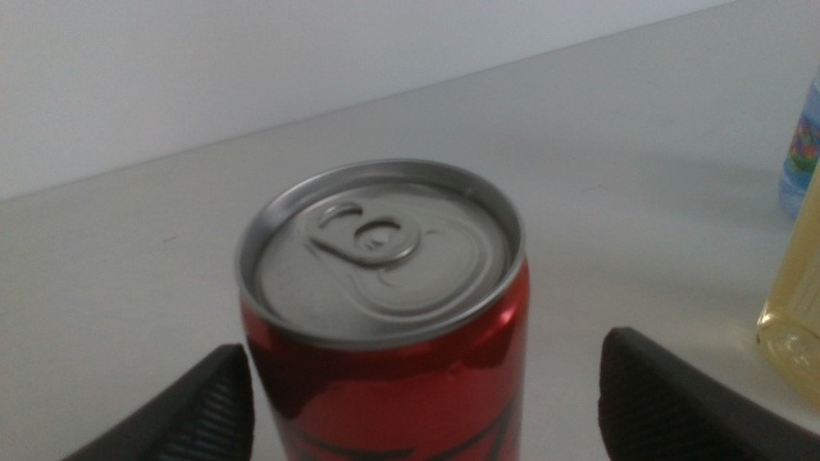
Straight-line range from the fingertips to the can @ [383, 319]: 0.029 m.
